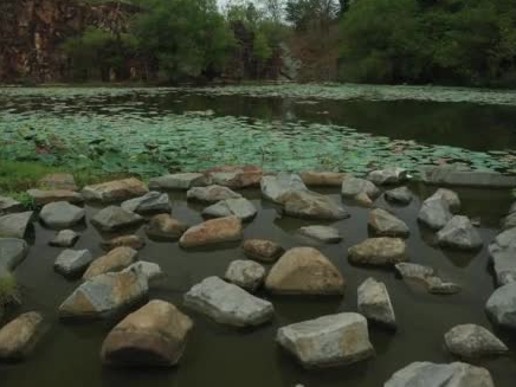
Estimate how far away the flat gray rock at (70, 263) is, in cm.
446.5
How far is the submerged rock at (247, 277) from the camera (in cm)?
408.2
